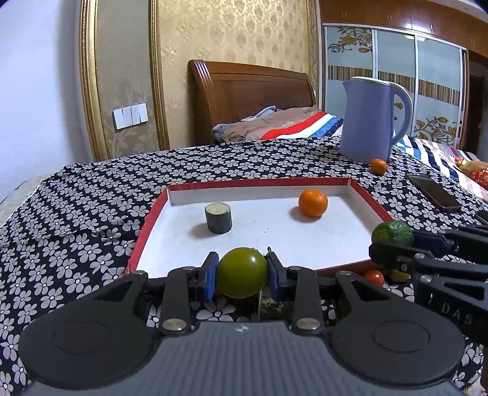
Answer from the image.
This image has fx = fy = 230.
Question: what depth is the black phone at pixel [426, 189] at
Reply in plain English.
Answer: The depth is 390 millimetres.

Question: From this vantage point, how far off is the blue jug? Reply in plain English.
Answer: Somewhere near 521 millimetres.

Question: Judging by the image, how wide do you think the small mandarin at pixel [312, 201] is? Reply in plain English.
Answer: I'd say 43 millimetres.

